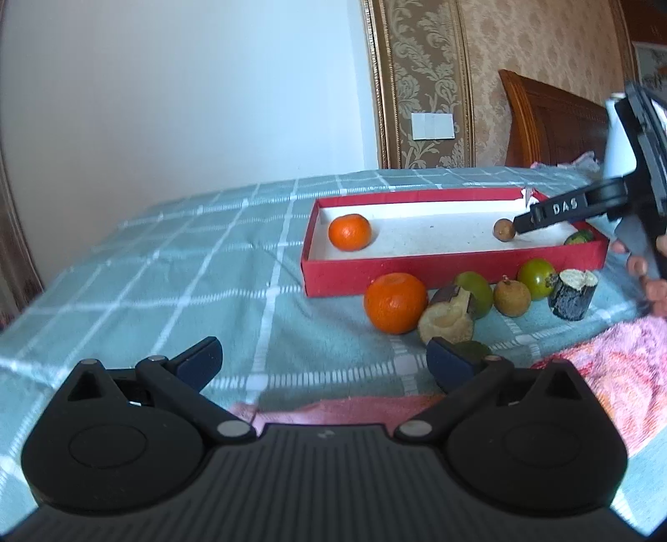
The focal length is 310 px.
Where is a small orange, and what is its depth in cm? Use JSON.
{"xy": [349, 232], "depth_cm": 30.6}
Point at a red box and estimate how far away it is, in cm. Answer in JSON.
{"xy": [450, 266], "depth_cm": 22.9}
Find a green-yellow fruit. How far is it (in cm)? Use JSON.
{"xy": [537, 277], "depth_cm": 19.9}
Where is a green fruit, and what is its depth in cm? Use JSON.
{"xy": [579, 238], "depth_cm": 23.3}
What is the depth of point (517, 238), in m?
0.309
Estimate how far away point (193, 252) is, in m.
0.376
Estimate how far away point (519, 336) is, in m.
0.180
